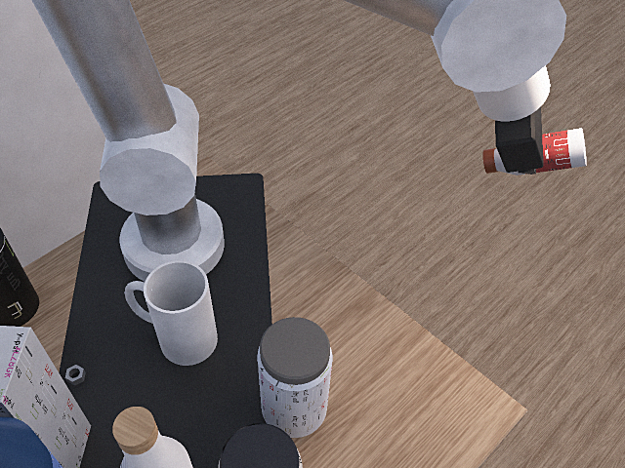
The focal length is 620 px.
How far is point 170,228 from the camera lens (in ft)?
2.473

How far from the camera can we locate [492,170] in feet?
2.565

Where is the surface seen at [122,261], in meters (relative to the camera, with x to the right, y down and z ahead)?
(-0.256, 0.038, 0.825)

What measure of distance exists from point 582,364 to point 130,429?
1629 mm

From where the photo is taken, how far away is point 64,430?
60.3cm

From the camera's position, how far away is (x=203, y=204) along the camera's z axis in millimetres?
849

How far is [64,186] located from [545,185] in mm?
1666

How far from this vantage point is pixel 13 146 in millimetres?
1089

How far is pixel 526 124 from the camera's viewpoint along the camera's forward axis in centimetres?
64.9

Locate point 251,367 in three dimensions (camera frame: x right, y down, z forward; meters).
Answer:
(-0.073, 0.158, 0.731)

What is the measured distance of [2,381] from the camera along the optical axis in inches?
19.04

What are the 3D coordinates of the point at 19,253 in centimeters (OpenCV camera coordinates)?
(-60.0, 4.1, 124.1)

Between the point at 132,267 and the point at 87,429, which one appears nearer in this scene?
the point at 87,429

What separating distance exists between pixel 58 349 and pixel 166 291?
159 millimetres

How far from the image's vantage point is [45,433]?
1.827 feet

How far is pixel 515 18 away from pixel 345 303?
1.323 ft

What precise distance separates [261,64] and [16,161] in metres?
1.698

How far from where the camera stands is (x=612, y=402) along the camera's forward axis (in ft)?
5.631

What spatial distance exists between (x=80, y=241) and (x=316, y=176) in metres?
1.449
